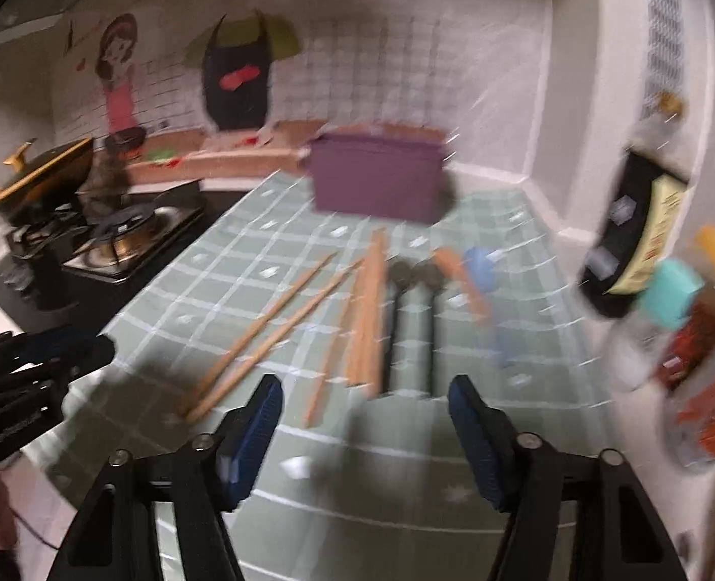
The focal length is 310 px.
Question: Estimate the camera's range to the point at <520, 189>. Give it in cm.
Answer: roughly 45.3 cm

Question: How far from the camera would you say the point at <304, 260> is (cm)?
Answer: roughly 34.7 cm

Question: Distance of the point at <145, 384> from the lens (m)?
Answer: roughly 0.204 m

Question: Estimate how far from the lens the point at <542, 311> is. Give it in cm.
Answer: roughly 27.9 cm

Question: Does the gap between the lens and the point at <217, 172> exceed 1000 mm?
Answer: no

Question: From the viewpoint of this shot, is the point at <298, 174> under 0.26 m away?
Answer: no

